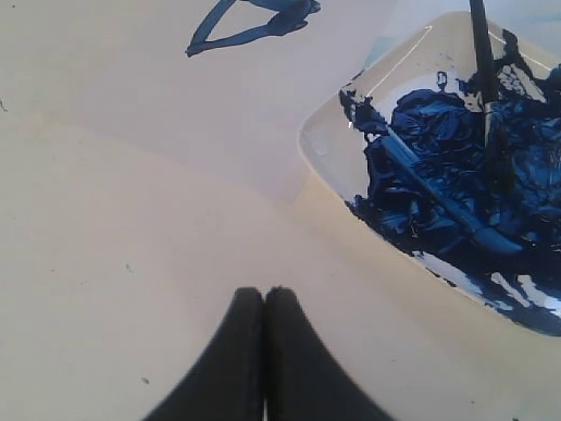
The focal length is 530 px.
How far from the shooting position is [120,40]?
0.486 metres

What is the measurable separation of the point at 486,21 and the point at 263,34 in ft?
0.639

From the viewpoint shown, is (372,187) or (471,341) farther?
(372,187)

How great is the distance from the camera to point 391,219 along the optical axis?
37.9 centimetres

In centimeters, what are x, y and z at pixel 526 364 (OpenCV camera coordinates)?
(14.6, 9.1, 33.4)

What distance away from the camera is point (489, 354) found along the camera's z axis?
336 mm

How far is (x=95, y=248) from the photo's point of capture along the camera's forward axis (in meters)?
0.367

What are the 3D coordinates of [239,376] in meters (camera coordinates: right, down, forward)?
(-0.006, 0.025, 0.082)

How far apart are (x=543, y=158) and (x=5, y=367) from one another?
15.58 inches

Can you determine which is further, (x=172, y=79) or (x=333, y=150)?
(x=172, y=79)

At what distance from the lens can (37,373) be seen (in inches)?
12.59

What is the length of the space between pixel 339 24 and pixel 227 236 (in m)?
0.256

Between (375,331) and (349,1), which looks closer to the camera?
(375,331)

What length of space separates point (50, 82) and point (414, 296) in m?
0.345

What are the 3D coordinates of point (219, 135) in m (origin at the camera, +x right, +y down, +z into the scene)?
(-0.050, -0.060, 0.427)

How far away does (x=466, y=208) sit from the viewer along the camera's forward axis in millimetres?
387

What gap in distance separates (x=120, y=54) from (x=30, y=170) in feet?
0.460

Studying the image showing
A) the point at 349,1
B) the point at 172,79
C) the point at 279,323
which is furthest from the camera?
the point at 349,1

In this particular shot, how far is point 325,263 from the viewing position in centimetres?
36.6

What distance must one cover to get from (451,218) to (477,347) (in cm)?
8.9

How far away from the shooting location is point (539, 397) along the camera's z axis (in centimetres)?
32.4

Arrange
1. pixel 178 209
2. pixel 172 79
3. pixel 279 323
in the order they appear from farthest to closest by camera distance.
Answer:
pixel 172 79 → pixel 178 209 → pixel 279 323

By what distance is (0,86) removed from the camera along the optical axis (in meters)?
0.448
